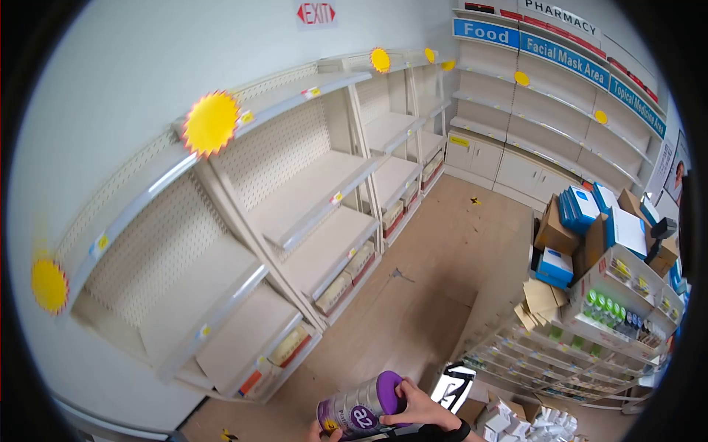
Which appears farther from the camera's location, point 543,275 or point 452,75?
point 452,75

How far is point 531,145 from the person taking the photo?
1.713m

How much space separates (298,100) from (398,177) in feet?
4.245

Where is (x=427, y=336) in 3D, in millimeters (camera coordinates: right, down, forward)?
(506, 728, 1316)

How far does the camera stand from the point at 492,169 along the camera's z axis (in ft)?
7.057

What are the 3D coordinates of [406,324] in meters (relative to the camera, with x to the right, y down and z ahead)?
(0.363, 0.654, 1.378)

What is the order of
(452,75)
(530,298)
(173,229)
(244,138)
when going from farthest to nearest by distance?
(452,75)
(244,138)
(173,229)
(530,298)

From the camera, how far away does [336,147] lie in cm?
117.6

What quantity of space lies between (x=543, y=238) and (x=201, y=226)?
128.0cm

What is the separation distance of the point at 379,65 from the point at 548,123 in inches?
74.97

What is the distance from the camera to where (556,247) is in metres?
0.590

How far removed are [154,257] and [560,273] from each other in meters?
1.354

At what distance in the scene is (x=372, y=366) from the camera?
48.19 inches

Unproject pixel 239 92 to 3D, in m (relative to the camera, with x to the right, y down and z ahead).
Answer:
(-0.403, -0.482, 0.635)

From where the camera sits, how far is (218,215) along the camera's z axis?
774 mm

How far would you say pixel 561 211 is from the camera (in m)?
0.592

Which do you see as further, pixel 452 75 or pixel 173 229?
pixel 452 75

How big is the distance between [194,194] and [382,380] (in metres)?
0.795

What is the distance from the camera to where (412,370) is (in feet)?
3.843

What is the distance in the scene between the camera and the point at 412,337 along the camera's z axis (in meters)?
1.331

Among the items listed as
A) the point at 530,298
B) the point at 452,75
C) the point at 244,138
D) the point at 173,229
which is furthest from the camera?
the point at 452,75

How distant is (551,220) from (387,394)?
2.588 feet
